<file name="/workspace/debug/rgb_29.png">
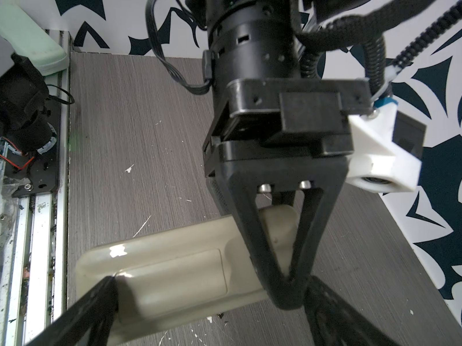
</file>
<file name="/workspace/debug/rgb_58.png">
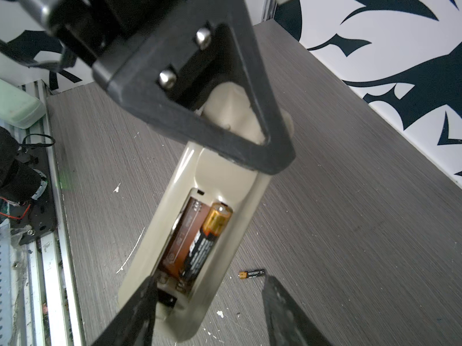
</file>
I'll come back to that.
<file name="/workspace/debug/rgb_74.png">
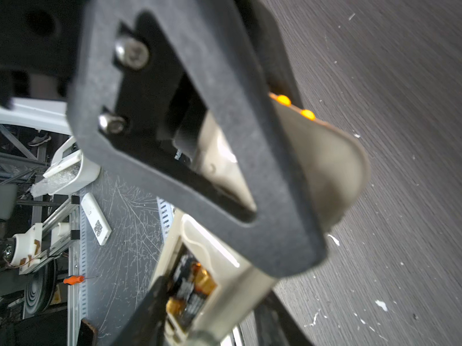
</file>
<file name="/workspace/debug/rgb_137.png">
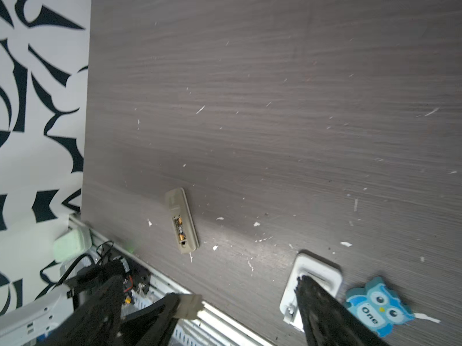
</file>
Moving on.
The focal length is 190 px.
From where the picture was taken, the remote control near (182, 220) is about 0.408 m away.
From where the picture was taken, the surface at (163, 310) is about 0.197 m away.
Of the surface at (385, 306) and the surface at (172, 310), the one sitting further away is the surface at (385, 306).
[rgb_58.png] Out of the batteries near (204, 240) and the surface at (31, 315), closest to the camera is the batteries near (204, 240).
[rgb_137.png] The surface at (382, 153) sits 0.289 m from the camera.
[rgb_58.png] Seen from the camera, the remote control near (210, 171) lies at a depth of 0.094 m.
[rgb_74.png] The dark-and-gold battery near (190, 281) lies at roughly 0.084 m from the camera.
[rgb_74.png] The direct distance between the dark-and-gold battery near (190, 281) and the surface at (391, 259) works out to 0.259 m.
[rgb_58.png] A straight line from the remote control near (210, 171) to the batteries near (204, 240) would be 0.031 m long.
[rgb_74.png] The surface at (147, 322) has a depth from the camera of 0.062 m.
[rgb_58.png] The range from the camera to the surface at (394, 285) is 0.339 m.
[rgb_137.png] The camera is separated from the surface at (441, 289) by 0.271 m.
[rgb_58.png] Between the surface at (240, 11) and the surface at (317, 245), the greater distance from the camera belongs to the surface at (317, 245).
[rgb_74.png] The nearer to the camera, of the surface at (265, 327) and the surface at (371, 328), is the surface at (265, 327).
